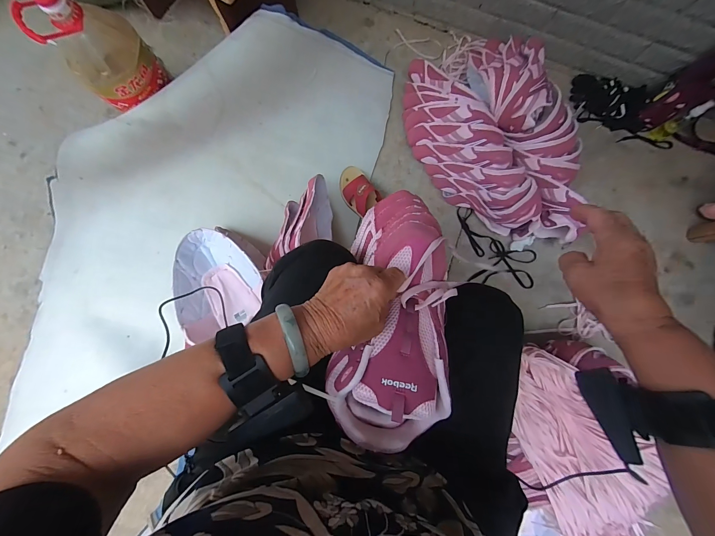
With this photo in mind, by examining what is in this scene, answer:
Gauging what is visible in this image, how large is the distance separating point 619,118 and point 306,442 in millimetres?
1081

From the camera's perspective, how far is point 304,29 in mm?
706

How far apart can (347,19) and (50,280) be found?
3.707 ft

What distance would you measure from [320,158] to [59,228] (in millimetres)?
712

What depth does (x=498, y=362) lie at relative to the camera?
400 mm

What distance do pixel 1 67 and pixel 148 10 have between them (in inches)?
17.87

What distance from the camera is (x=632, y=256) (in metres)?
0.245

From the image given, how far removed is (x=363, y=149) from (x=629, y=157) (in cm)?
72.4

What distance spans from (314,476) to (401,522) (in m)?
0.085

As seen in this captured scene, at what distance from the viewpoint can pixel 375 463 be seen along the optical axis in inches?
11.84

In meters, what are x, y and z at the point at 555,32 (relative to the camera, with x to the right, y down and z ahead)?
(0.507, -0.603, 0.772)

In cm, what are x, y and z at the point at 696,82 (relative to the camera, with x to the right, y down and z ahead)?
(79.3, -43.4, 70.5)

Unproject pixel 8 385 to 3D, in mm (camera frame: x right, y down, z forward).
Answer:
(-907, 306, 783)

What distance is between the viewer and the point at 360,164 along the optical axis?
2.774 feet

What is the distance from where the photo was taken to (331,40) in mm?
783

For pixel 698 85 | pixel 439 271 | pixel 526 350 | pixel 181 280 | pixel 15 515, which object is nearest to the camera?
pixel 15 515

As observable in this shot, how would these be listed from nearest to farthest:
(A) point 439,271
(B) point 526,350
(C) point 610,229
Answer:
(C) point 610,229 → (A) point 439,271 → (B) point 526,350

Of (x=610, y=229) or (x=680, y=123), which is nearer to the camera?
(x=610, y=229)

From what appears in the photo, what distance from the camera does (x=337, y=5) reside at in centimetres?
92.1

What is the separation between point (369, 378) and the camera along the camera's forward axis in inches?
11.51

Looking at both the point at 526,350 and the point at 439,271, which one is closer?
the point at 439,271

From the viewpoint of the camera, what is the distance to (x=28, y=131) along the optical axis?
85.8 centimetres
